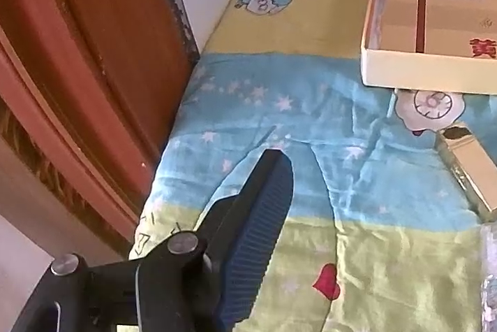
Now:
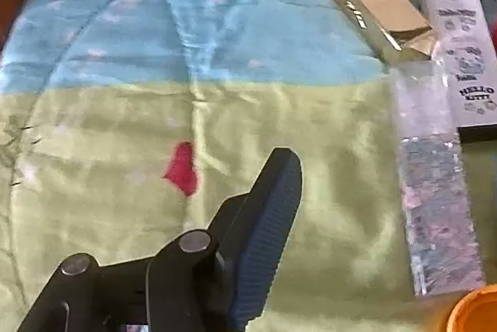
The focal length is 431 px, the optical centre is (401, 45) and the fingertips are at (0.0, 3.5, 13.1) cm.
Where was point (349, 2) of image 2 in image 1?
[455, 168]
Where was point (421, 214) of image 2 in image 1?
[494, 325]
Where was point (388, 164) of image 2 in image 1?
[474, 288]
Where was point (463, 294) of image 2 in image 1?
out of view
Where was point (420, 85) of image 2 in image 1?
out of view
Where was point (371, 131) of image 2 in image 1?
[464, 265]
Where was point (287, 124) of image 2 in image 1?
[405, 257]
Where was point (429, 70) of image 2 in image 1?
out of view
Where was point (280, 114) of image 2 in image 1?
[401, 250]
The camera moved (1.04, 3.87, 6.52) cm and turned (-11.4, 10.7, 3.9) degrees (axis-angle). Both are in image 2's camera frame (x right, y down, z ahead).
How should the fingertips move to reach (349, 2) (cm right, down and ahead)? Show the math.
Same point in image 1: (455, 168)
Lens distortion: too large to triangulate
Estimated depth ≈ 17.5 cm
Right of the camera = (x - centre x) · depth / focal length = (349 - 401) · 17.5 / 431 = -2.1 cm
Down from the camera = (y - centre y) · depth / focal length = (2 - 45) · 17.5 / 431 = -1.7 cm
Offset = (right, down, depth) - fingertips = (-2.1, -1.7, 17.5) - (0.0, 3.5, 13.1) = (-2.1, -5.2, 4.4) cm
Would closing now pinch that exact spot? no
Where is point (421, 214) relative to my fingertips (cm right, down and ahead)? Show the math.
Same point in image 1: (494, 325)
Lens distortion: too large to triangulate
Estimated depth ≈ 12.3 cm
Right of the camera ≈ 0.6 cm
Down from the camera ≈ 5.1 cm
Offset = (right, down, depth) - fingertips = (0.6, 5.1, 12.3) - (0.0, 3.5, 13.1) = (0.6, 1.6, -0.8) cm
Would closing now pinch that exact spot? maybe
